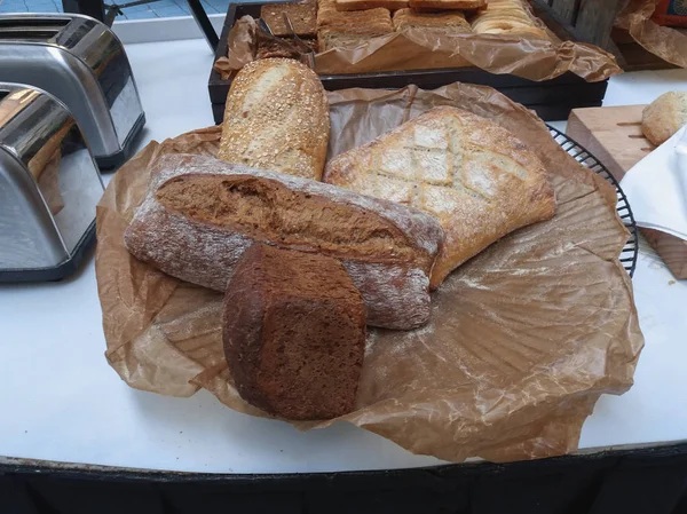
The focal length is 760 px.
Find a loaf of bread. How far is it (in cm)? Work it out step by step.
Pixel: (287, 219)
Endpoints: (143, 203), (432, 262)
Span in pixels = √((432 - 143)² + (262 - 203)²) = 295 px
True span ≈ 27.0 cm
Distance from the camera = focal length · true span / span in pixels = 760 · 27.0 / 295 = 69.6 cm
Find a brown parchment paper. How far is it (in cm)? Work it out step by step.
Pixel: (476, 331)
Endpoints: (101, 285), (637, 322)
Span in pixels = √((637 - 101)² + (322 - 285)²) = 537 px
True span ≈ 48.1 cm
Distance from the camera = focal length · true span / span in pixels = 760 · 48.1 / 537 = 68.1 cm
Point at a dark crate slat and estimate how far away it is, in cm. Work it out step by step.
Pixel: (538, 109)
Endpoints: (212, 112), (600, 105)
Span in pixels = √((600 - 212)² + (112 - 105)²) = 388 px
True span ≈ 51.4 cm
Distance from the camera = focal length · true span / span in pixels = 760 · 51.4 / 388 = 100.7 cm
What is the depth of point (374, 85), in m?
0.96
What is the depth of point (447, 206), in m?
0.76
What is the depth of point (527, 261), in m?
0.76
